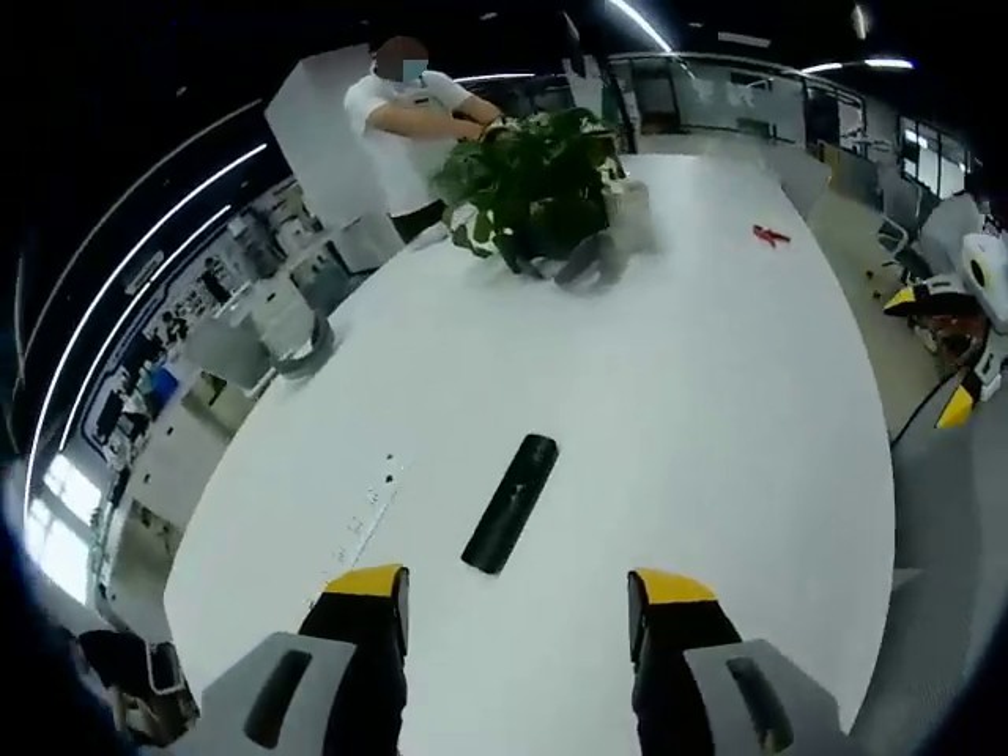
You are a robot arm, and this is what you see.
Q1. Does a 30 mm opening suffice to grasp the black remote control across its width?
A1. No

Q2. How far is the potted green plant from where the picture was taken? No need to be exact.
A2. Roughly 460 mm

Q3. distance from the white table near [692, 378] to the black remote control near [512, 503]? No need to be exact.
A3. Roughly 247 mm

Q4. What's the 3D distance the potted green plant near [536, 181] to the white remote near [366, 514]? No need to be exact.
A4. Roughly 554 mm

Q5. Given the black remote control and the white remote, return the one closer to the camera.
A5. The black remote control

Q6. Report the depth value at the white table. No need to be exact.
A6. Roughly 354 mm

